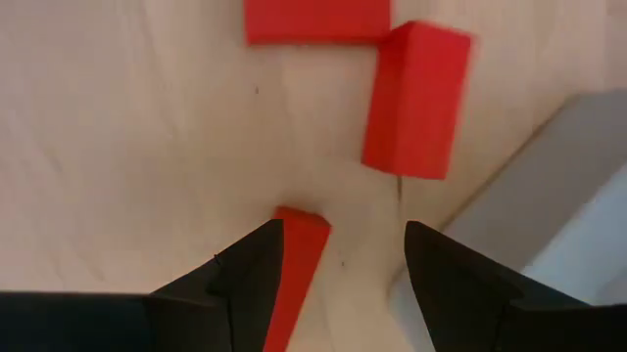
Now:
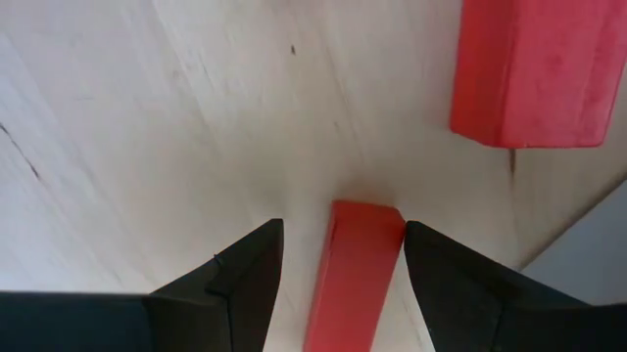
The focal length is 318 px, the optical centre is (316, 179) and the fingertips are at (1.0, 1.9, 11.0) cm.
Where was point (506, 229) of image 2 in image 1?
[394, 238]
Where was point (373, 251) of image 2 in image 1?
[303, 252]
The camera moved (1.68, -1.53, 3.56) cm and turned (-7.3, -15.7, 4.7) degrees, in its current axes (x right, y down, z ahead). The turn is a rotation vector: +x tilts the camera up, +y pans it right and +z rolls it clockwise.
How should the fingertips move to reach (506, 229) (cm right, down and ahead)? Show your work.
Match in image 1: (394, 238)
Lens distortion: small
Corrected for the turn = (394, 238) rotated by (7.3, 15.7, -4.7) degrees = (497, 190)
Parallax in y = 190 − 229 = -39 px
Pixels from centre = 190 − 179 = 11 px
Depth = (focal length × move down − pixels from centre × move ahead) ÷ parallax = (318 × (-1.53) − 11 × 3.56) ÷ (-39) = (-486.54 − 39.16) ÷ (-39) = -525.7 ÷ (-39) = 13.5 cm
Right of the camera ≈ 8.2 cm
Down from the camera ≈ 2.2 cm
From the fingertips = (right, down, depth) − fingertips = (8.2, 2.2, 13.5) − (1.0, 1.9, 11.0) = (7.2, 0.3, 2.5) cm
Between the fingers? no
